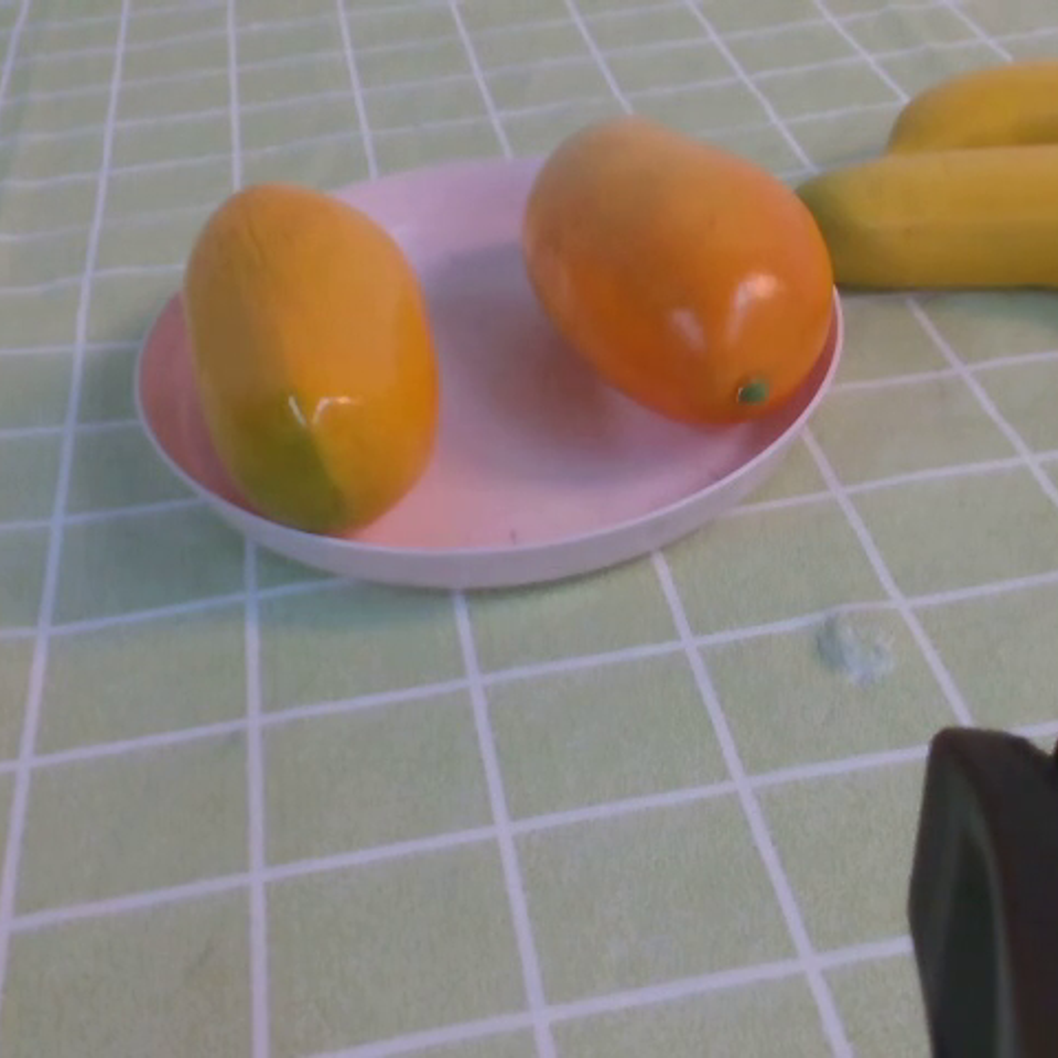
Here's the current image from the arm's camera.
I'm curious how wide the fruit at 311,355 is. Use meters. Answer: 0.056 meters
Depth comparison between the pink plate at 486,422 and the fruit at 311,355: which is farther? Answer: the pink plate
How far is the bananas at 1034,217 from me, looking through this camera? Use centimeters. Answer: 37.9 centimeters
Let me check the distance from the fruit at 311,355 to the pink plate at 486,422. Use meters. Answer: 0.088 meters
